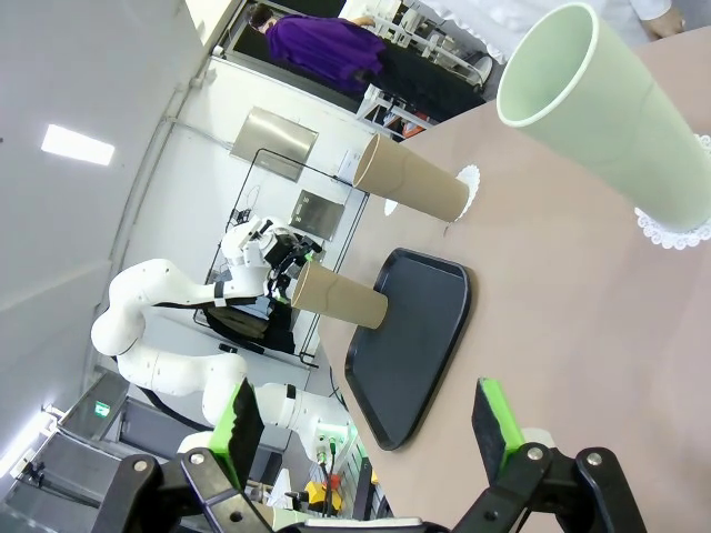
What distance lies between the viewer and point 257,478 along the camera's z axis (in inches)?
175.58

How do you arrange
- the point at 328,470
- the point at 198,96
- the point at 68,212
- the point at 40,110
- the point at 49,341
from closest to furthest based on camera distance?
the point at 328,470
the point at 40,110
the point at 68,212
the point at 49,341
the point at 198,96

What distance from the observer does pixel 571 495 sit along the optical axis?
86 millimetres

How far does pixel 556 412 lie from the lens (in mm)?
283

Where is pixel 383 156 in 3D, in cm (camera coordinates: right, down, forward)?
(3.0, -16.2, 52.0)

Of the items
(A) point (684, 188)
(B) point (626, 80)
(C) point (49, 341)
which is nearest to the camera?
(B) point (626, 80)

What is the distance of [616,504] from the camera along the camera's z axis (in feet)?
0.231

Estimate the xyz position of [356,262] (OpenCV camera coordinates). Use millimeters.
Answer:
(-14, -38, 1036)

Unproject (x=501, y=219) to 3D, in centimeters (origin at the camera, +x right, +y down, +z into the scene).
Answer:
(16.9, -7.0, 46.5)

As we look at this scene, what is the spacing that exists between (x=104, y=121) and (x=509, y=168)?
3.151 metres

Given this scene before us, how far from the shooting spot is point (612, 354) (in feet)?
0.826

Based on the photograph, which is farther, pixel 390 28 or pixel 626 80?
pixel 390 28

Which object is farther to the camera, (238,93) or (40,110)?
(238,93)

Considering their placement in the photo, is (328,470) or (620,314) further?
(328,470)

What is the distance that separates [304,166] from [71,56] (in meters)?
2.729

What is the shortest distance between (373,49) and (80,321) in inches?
136.60

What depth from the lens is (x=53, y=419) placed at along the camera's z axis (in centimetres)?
285.3

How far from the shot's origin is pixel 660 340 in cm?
21.6

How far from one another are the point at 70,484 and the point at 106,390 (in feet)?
4.948

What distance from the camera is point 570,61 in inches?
8.14

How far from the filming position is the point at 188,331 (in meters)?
4.075

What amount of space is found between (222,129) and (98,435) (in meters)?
3.572

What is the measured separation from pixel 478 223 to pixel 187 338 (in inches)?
164.18
